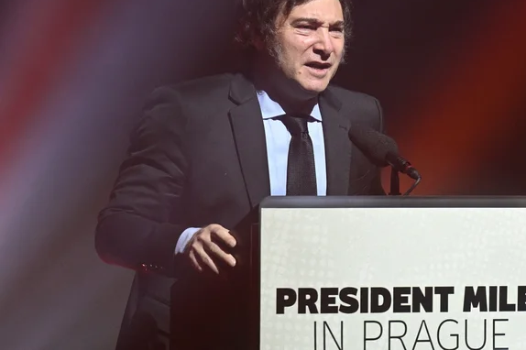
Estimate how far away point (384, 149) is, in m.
7.916
